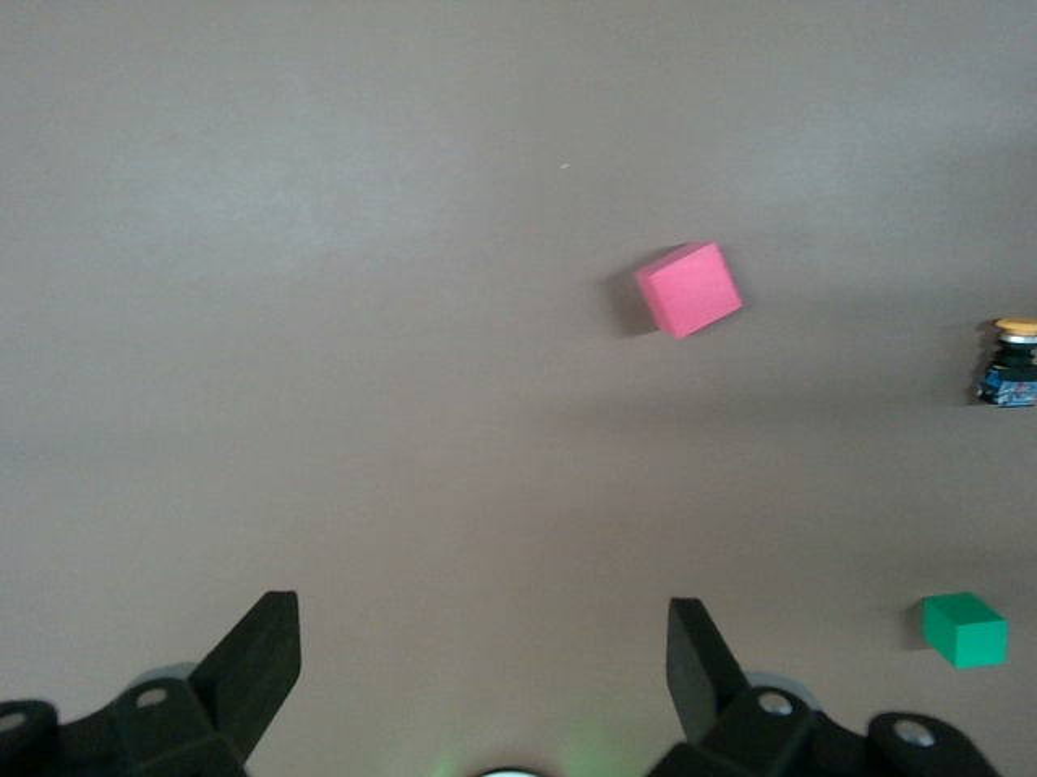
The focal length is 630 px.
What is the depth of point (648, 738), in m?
0.69
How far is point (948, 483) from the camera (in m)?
0.62
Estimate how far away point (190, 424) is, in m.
0.59
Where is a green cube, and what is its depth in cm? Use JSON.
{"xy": [963, 627], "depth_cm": 60.8}
